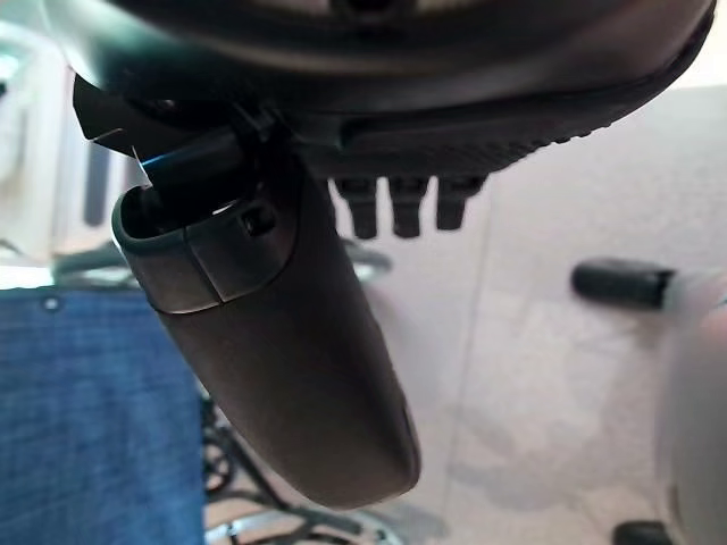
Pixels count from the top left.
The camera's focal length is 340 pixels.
Tell me how far into the scene the spot at pixel <526, 212> sits, measured from the camera. I need it in inches. No need to be exact. -> 23 in
ok so the spot at pixel <357, 142> and the spot at pixel <374, 410>, which one is further away from the camera in this shot -> the spot at pixel <374, 410>
What is the distance between the camera and the spot at pixel <509, 149> (inches)? No need to be exact. -> 3 in
The spot at pixel <374, 410> from the spot at pixel <226, 293>, distance (inches)? No need to be exact. -> 2 in
What's the straight distance from the spot at pixel <113, 217> over to the spot at pixel <357, 142> (inches)? No need to be exact. -> 2 in
